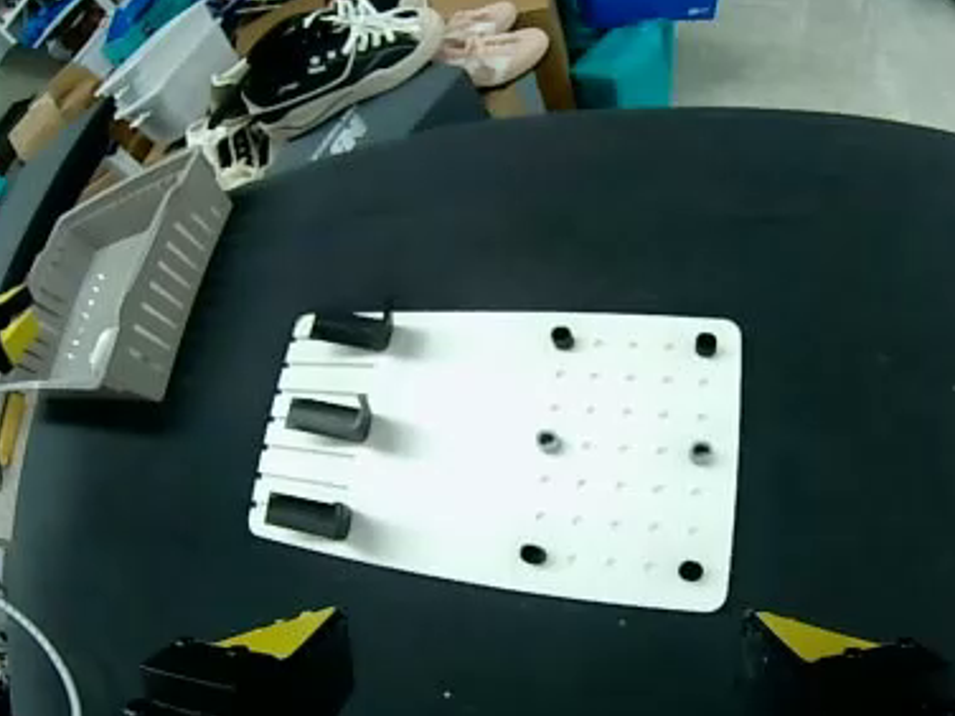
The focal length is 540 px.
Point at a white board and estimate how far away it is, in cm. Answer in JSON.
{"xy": [453, 483], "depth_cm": 29.5}
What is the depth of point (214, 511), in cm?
33.7
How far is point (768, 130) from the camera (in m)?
0.33
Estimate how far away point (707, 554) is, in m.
0.26
